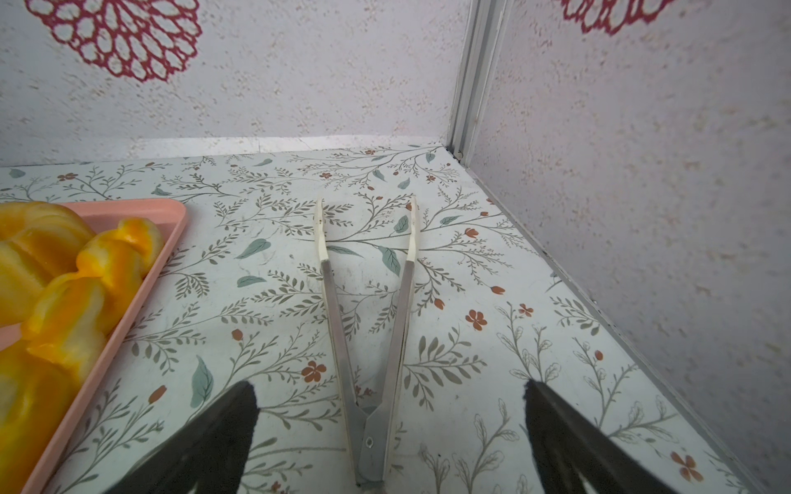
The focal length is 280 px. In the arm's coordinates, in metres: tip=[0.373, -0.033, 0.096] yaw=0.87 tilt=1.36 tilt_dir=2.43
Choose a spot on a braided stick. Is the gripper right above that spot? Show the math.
Braided stick: at (85, 290)
Going straight down, the gripper lands at: (386, 463)
Error right in the image ≈ -0.195 m
Error up in the image ≈ 0.079 m
Image right, in the arm's axes = (cos(yaw), sin(yaw)) = (cos(0.87), sin(0.87)) = (0.645, 0.764)
Image up, in the arm's axes = (-sin(yaw), cos(yaw)) = (-0.764, 0.645)
Move = error right · image right + error up · image up = -0.195 · (0.645, 0.764) + 0.079 · (-0.764, 0.645) = (-0.186, -0.098) m
Goal = tip + move = (0.373, -0.033) + (-0.186, -0.098) = (0.187, -0.131) m
Length of the move = √((-0.186)² + (-0.098)²) = 0.210 m
Lined up (within 0.02 m)? 0.210 ≥ 0.02, so no
